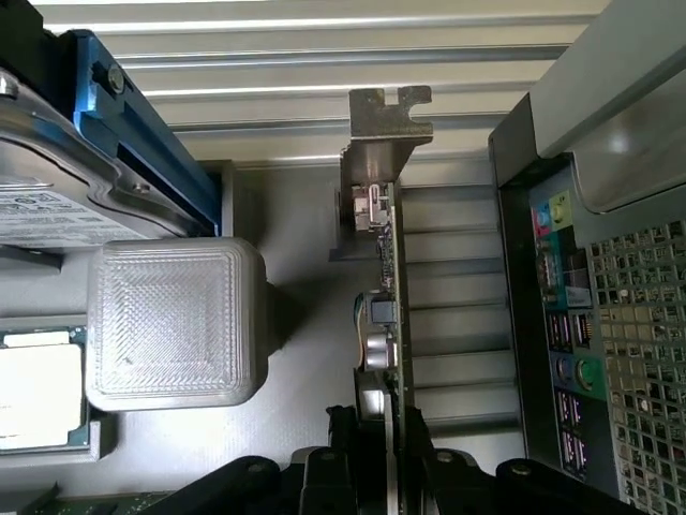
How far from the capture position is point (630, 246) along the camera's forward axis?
0.143m

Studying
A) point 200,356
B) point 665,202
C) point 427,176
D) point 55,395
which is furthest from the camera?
point 427,176

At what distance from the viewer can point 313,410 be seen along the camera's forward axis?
0.204 m

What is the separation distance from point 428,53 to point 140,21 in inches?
6.34

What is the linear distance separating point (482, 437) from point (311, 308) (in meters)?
0.107

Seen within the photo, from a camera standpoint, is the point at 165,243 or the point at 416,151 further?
the point at 416,151

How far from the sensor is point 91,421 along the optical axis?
0.187m

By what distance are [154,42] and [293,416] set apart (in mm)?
213

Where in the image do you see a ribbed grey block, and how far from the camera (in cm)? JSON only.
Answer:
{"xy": [173, 323], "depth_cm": 6.9}

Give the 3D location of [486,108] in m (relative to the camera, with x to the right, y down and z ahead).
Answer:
(0.080, -0.085, 0.232)

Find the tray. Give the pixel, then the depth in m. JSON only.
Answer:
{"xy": [301, 355], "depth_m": 0.207}

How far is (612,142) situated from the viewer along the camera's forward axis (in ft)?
0.539

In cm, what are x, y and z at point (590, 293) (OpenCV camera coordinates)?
(9.9, 1.2, 16.6)

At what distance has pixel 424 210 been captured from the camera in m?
0.223

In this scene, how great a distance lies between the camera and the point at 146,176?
12.0cm

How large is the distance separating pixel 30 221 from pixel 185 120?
0.352 feet

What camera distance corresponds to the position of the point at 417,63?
0.235 m

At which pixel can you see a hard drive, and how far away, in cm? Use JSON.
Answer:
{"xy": [54, 205], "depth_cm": 12.4}

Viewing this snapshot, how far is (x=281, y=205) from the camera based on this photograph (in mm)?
217

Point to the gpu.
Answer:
(388, 279)

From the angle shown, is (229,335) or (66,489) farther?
(66,489)
